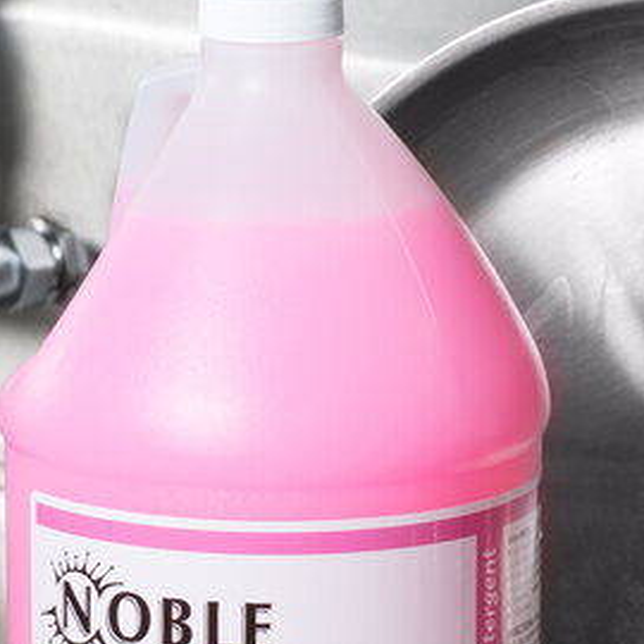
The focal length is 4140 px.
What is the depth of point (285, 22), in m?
1.167
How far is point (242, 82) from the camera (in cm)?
117.6
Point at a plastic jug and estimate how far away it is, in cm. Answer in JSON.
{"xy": [277, 592], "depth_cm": 114.5}
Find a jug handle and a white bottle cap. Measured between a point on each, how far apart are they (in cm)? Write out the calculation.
Jug handle: at (151, 127), depth ≈ 124.1 cm
White bottle cap: at (270, 10), depth ≈ 116.7 cm
Offset across the image ≈ 4.8 cm
Depth offset = 124.1 − 116.7 = 7.4 cm
Total distance = √(offset across the image² + depth offset²) = √(4.8² + 7.4²) = 8.8 cm
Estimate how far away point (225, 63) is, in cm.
117.8
